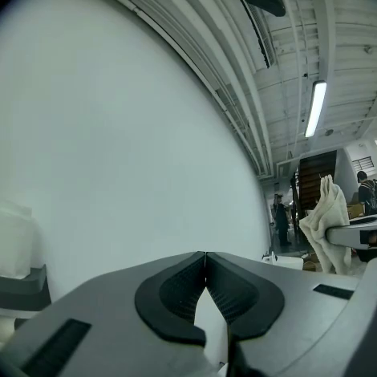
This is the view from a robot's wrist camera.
Measured from the camera, the point at [145, 269] is 71 millimetres away.
As the crow flies, the point at [110, 150] to the point at [160, 118] is 316 millimetres.
The point at [183, 148] appears at a camera distance of 626 millimetres.
